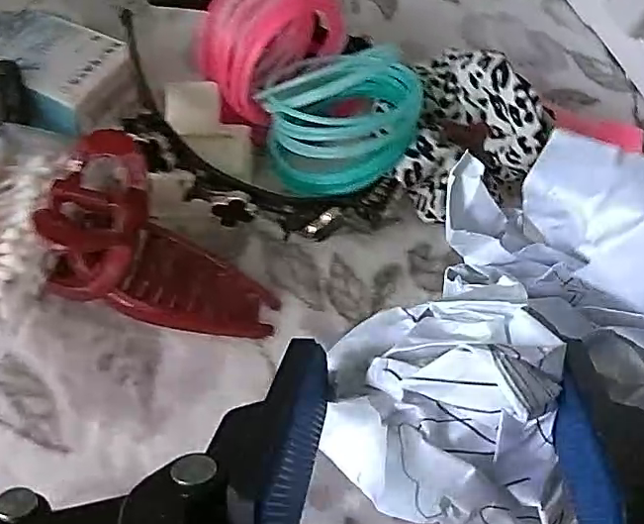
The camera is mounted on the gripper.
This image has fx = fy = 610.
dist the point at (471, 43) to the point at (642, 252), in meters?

0.231 m

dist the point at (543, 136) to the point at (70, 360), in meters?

0.192 m

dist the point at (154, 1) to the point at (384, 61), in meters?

0.113 m

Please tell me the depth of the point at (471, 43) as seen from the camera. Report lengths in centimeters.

30.9 cm

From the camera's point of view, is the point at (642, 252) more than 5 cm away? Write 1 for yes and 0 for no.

1

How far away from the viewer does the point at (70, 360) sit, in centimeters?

21.3 cm

